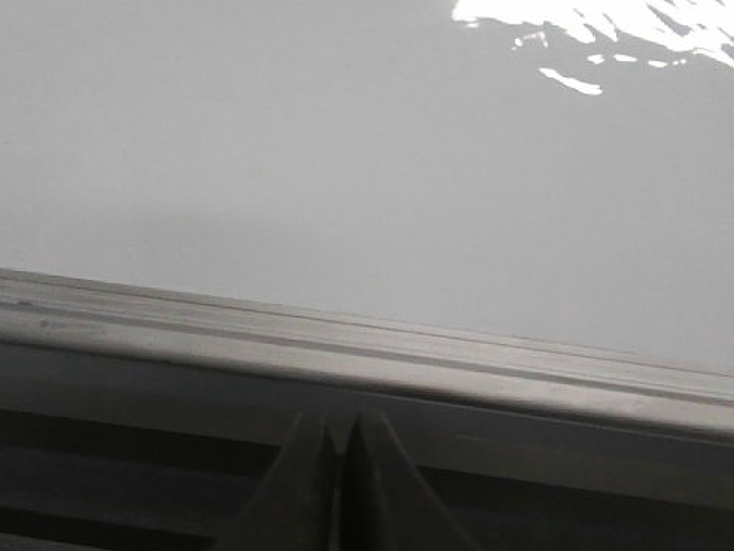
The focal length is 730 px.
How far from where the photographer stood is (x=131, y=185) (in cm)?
20.1

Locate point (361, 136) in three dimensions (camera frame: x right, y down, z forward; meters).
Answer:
(-0.002, -0.039, 0.204)

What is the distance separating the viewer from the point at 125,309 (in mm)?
199

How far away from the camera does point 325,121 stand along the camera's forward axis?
0.670 feet

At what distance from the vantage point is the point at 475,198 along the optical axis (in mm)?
205

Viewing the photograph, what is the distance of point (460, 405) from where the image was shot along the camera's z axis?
20.0 centimetres

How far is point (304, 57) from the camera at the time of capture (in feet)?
0.671

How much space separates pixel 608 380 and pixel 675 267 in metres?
0.037

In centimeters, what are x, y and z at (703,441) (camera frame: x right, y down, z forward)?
(9.0, 4.4, 20.2)

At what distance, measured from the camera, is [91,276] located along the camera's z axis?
199 millimetres

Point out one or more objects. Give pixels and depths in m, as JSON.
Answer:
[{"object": "whiteboard", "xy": [238, 107], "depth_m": 0.203}]

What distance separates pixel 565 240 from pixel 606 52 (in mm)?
55

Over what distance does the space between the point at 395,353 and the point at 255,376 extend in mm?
38

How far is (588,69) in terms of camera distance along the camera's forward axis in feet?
0.685

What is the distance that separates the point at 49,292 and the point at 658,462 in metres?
0.170
